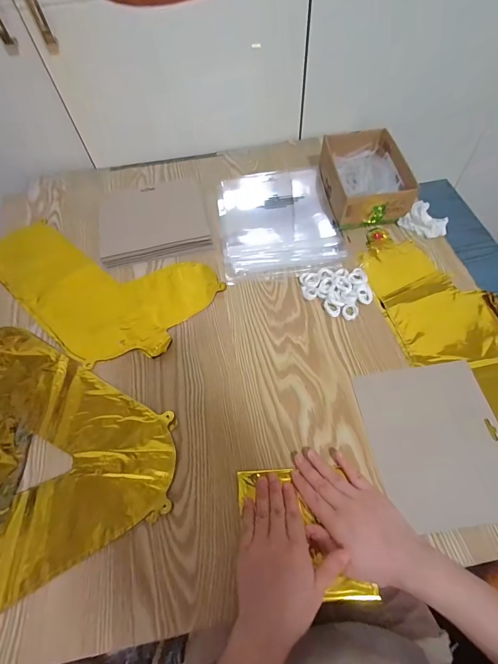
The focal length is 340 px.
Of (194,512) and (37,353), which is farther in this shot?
(37,353)

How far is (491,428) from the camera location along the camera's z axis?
0.430 metres

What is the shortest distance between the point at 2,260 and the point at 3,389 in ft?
0.893

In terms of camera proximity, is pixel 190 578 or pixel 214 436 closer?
pixel 190 578

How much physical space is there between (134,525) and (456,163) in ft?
3.789

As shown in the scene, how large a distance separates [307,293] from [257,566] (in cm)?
37.1

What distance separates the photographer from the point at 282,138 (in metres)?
0.763

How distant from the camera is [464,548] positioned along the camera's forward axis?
36.8 cm

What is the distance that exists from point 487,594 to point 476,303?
0.383m

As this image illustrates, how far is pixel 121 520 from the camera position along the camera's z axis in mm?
391

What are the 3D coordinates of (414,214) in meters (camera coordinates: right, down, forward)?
(0.293, -0.208, 0.597)

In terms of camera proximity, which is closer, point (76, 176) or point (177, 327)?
point (177, 327)

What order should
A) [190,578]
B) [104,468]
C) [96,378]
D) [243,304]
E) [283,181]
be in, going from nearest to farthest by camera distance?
[190,578], [104,468], [96,378], [243,304], [283,181]

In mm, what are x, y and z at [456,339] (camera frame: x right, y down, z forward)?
(304, 12, 494)

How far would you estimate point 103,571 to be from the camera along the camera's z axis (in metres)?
0.369

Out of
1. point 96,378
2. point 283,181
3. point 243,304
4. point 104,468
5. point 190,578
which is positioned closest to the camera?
point 190,578

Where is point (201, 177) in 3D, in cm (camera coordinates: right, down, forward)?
(-10.0, -32.2, 70.1)

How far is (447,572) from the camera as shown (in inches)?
12.62

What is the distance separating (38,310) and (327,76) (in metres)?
0.854

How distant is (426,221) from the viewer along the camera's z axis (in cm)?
58.8

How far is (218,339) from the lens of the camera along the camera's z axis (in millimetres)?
512

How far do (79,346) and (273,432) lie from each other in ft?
1.044

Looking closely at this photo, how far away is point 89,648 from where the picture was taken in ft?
1.104
